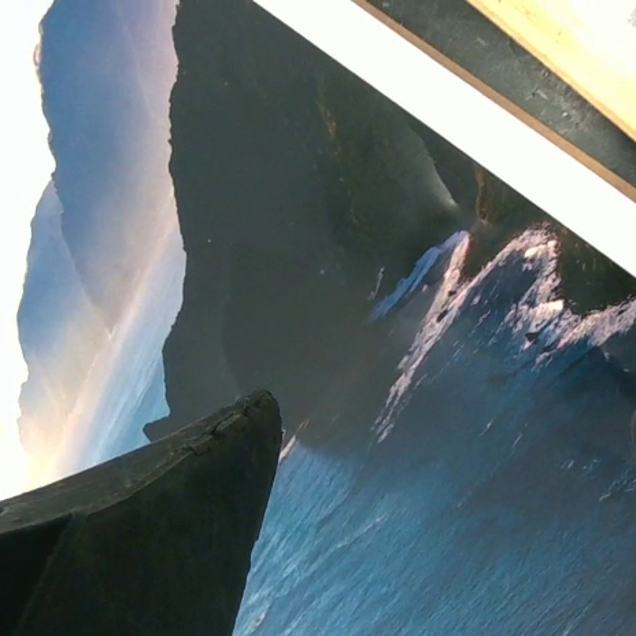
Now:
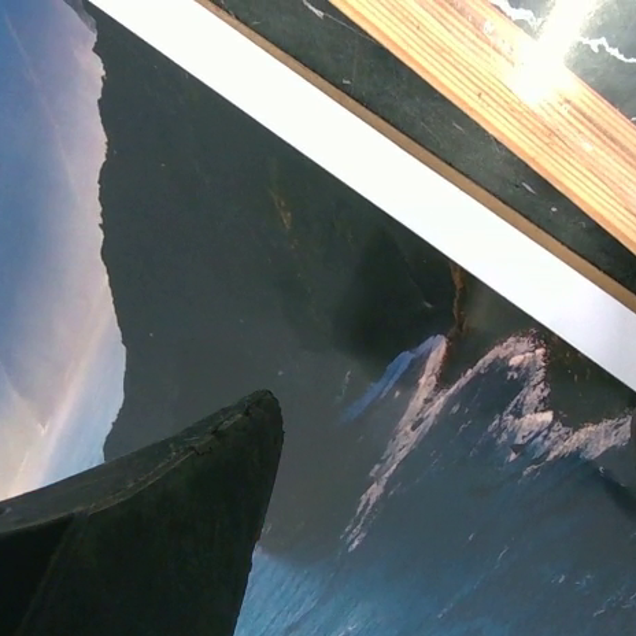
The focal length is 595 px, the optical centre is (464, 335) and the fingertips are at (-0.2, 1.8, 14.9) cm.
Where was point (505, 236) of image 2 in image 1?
[521, 137]
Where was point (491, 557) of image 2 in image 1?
[506, 444]
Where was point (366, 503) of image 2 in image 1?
[395, 394]
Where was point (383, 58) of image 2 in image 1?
out of view
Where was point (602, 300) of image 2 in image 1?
[611, 195]
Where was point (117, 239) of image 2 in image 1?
[183, 152]
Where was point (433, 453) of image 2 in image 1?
[456, 343]
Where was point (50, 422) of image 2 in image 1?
[116, 328]
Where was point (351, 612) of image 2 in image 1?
[379, 503]
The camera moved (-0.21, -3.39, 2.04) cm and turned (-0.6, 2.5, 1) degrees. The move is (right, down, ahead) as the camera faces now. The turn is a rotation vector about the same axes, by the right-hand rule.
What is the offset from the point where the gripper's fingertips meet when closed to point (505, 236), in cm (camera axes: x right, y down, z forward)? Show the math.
In image 1: (521, 137)
Lens distortion: small
With the camera's turn undone = (521, 137) rotated by (0.6, -2.5, -1) degrees = (492, 130)
Parallax in y = 130 − 236 = -106 px
Pixels from centre = 130 − 335 = -205 px
Depth = (focal length × move down − pixels from centre × move ahead) / parallax = (595 × (-3.39) − (-205) × 2.04) / (-106) = (-2017.05 − (-418.2)) / (-106) = -1598.85 / (-106) = 15.1 cm
Right of the camera = (x − centre x) × depth / focal length = (505 − 464) × 15.1 / 595 = 1.0 cm
Down from the camera = (y − centre y) × depth / focal length = (236 − 335) × 15.1 / 595 = -2.5 cm
Offset = (right, down, depth) − fingertips = (1.0, -2.5, 15.1) − (-0.2, 1.8, 14.9) = (1.2, -4.3, 0.2) cm
Would closing now pinch that exact spot? no
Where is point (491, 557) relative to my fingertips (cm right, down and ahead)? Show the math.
In image 1: (506, 444)
Lens distortion: small
With the camera's turn undone = (506, 444) rotated by (0.6, -2.5, -1) degrees = (482, 437)
Parallax in y = 437 − 557 = -120 px
Pixels from centre = 437 − 335 = 102 px
Depth = (focal length × move down − pixels from centre × move ahead) / parallax = (595 × (-3.39) − 102 × 2.04) / (-120) = (-2017.05 − 208.08) / (-120) = -2225.13 / (-120) = 18.5 cm
Right of the camera = (x − centre x) × depth / focal length = (491 − 464) × 18.5 / 595 = 0.8 cm
Down from the camera = (y − centre y) × depth / focal length = (557 − 335) × 18.5 / 595 = 6.9 cm
Offset = (right, down, depth) − fingertips = (0.8, 6.9, 18.5) − (-0.2, 1.8, 14.9) = (1.0, 5.1, 3.6) cm
Would closing now pinch that exact spot? no
